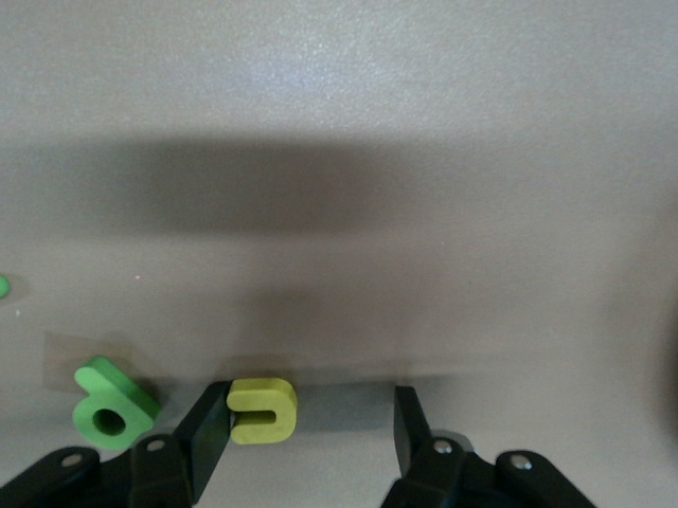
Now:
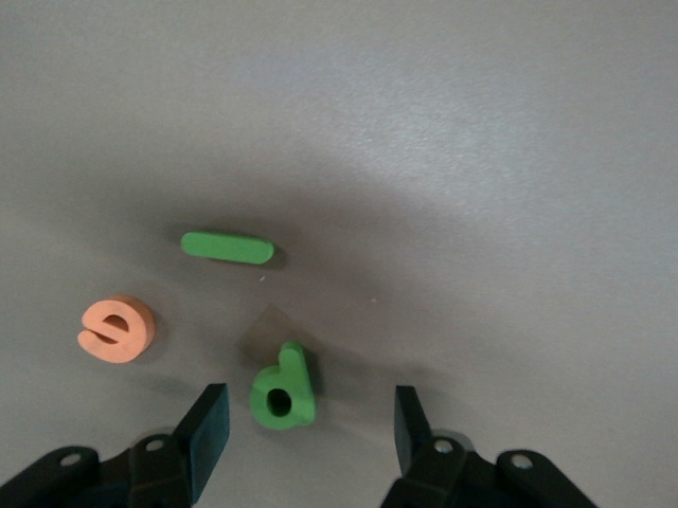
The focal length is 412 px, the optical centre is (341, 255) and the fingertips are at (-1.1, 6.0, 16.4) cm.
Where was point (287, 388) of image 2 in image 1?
[111, 407]
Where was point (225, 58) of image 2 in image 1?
out of view
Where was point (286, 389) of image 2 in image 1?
[111, 408]
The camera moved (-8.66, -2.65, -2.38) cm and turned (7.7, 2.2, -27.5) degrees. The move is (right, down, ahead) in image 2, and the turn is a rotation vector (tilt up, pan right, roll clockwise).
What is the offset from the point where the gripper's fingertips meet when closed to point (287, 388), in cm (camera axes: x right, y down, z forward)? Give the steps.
Match in image 1: (111, 407)
Lens distortion: small
With the camera's turn undone = (111, 407) rotated by (-7.7, -2.2, 27.5) degrees = (19, 337)
Parallax in x = 19 - 287 = -268 px
Pixels from centre = 19 - 341 = -322 px
Depth = (focal length * move right - pixels from centre * move ahead) / parallax = (412 * (-8.66) - (-322) * (-2.38)) / (-268) = (-3567.92 - 766.36) / (-268) = -4334.28 / (-268) = 16.2 cm
Right of the camera = (x - centre x) * depth / focal length = (287 - 341) * 16.2 / 412 = -2.1 cm
Down from the camera = (y - centre y) * depth / focal length = (388 - 255) * 16.2 / 412 = 5.2 cm
Offset = (right, down, depth) - fingertips = (-2.1, 5.2, 16.2) - (-1.1, 6.0, 16.4) = (-1.0, -0.8, -0.2) cm
Would closing now pinch that exact spot? yes
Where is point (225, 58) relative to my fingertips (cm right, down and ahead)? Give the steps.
Match in image 1: out of view, so can't triangulate
Depth ≈ 14.6 cm
Right of the camera = (x - centre x) * depth / focal length = (225 - 341) * 14.6 / 412 = -4.1 cm
Down from the camera = (y - centre y) * depth / focal length = (58 - 255) * 14.6 / 412 = -7.0 cm
Offset = (right, down, depth) - fingertips = (-4.1, -7.0, 14.6) - (-1.1, 6.0, 16.4) = (-3.0, -13.0, -1.8) cm
Would closing now pinch that exact spot? no
